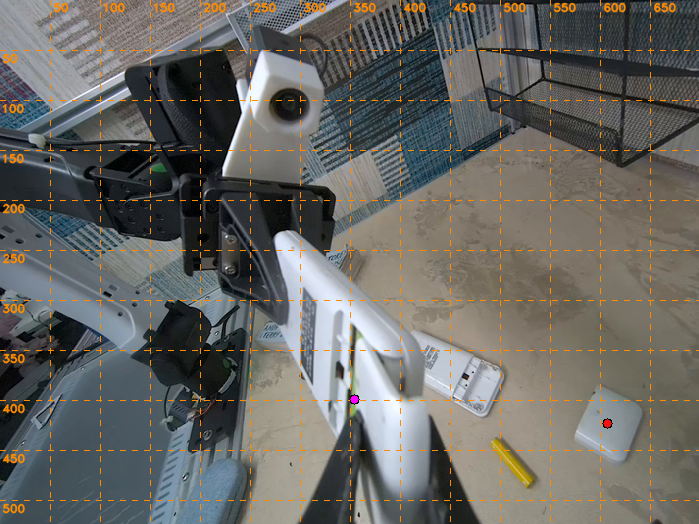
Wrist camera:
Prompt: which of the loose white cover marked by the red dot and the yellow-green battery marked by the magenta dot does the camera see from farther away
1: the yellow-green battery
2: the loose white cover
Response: 2

